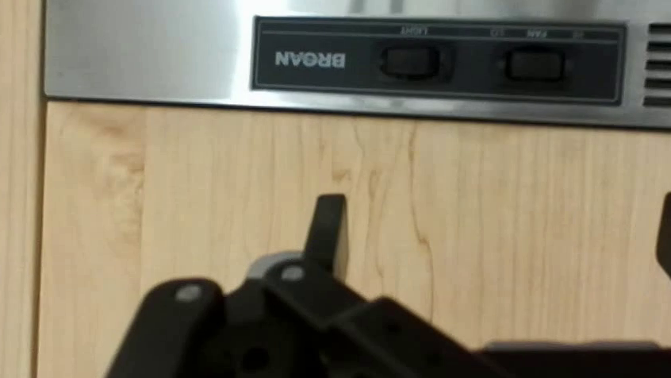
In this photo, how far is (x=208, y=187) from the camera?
0.252 meters

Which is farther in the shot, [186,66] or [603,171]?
[186,66]

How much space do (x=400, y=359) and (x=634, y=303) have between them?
0.159 meters

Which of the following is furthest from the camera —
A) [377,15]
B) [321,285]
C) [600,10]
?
[377,15]

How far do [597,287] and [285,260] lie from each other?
142 mm

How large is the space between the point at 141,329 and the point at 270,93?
150 millimetres

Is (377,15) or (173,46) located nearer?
(377,15)

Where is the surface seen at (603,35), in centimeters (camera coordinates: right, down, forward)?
(9.7, -5.6, 20.0)

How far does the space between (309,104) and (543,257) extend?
10.9 centimetres

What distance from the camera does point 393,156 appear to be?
0.228 m

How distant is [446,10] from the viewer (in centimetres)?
21.5

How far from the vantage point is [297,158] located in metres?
0.240

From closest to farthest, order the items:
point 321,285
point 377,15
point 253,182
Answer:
point 321,285 < point 377,15 < point 253,182

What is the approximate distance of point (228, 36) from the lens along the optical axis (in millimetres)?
242

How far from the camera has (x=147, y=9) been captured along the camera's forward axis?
0.251m

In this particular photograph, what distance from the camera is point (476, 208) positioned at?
0.221 meters

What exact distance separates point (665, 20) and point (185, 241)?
20.8 cm

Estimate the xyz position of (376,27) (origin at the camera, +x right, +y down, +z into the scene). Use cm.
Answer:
(1.6, -6.3, 22.4)

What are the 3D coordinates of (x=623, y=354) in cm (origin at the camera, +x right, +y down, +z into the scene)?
(4.7, 2.7, 9.2)

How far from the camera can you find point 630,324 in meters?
0.207

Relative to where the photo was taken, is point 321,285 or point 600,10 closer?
point 321,285

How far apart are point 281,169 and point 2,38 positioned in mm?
145

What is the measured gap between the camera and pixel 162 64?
0.826ft
